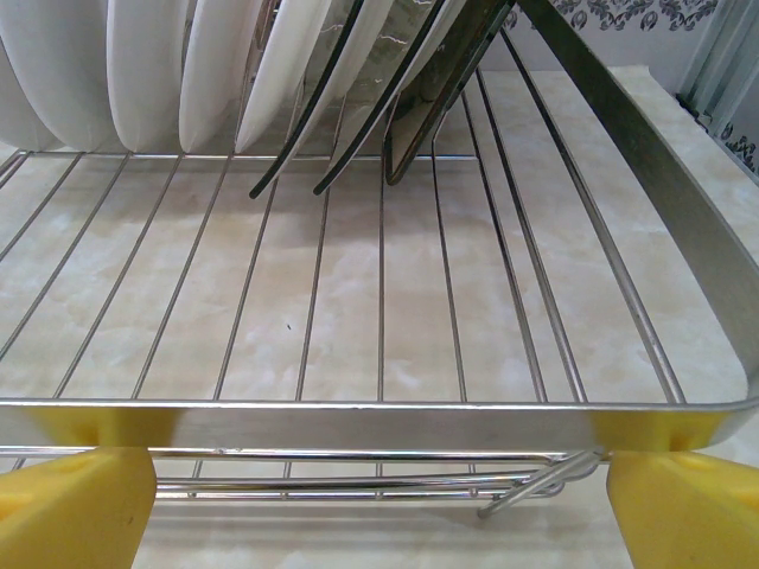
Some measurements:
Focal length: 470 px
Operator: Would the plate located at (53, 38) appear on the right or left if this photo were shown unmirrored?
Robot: Left.
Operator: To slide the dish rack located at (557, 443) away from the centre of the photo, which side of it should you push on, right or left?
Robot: Left.
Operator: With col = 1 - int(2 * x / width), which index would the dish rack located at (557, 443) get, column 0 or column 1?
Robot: Column 0.
